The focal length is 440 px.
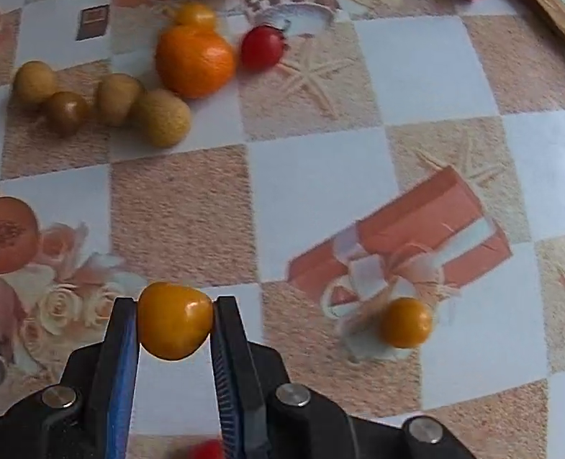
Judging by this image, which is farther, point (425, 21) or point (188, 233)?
point (425, 21)

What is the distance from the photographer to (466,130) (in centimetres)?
19.9

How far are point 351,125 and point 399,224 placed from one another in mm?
50

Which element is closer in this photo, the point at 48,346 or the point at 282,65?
the point at 48,346

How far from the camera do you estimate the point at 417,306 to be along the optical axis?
0.17 meters

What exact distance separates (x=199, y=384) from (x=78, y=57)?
18.2 cm

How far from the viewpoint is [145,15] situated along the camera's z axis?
0.22 metres

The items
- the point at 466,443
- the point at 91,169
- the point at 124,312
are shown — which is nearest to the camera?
the point at 124,312

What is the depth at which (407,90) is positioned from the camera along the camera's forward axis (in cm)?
20.4

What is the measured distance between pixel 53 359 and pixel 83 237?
5.9 centimetres

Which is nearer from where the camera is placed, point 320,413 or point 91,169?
point 320,413

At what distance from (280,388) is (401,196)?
5.17 inches

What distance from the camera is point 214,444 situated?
157mm

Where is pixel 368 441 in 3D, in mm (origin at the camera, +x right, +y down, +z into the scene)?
(17, 38, 73)

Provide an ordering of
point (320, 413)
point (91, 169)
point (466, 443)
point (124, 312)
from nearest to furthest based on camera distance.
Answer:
point (320, 413), point (124, 312), point (466, 443), point (91, 169)

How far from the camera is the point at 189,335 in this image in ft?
0.35

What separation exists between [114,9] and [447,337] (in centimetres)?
24.3

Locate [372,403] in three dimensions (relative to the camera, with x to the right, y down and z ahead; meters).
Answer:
(0.040, 0.071, 0.173)

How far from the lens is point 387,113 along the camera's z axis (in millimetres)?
201

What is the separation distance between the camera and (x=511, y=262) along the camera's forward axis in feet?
0.61

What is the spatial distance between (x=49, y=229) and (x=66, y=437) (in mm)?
151

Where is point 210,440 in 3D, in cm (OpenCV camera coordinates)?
(-2.4, 8.4, 16.0)

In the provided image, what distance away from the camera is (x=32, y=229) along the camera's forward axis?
19.0 cm
